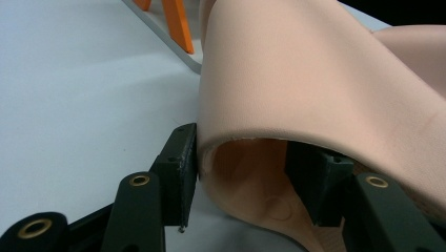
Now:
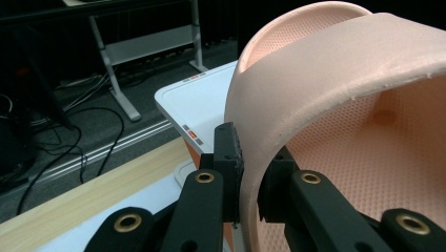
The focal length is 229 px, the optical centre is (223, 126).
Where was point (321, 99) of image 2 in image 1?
moved
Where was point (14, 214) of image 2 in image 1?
out of view
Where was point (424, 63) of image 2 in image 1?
moved
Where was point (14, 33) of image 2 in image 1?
out of view
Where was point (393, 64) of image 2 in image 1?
moved
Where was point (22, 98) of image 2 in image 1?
out of view
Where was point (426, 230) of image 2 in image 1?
on the gripper
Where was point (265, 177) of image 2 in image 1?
on the gripper
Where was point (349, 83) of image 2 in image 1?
moved
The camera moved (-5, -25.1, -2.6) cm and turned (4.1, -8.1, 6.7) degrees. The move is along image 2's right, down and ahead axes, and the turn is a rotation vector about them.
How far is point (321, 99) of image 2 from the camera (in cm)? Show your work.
Same point in image 1: it moved, so can't triangulate
Depth by eye ≈ 6.7 cm
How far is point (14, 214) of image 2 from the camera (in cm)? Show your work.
Same point in image 1: out of view, so can't triangulate
Depth by eye ≈ 106.0 cm
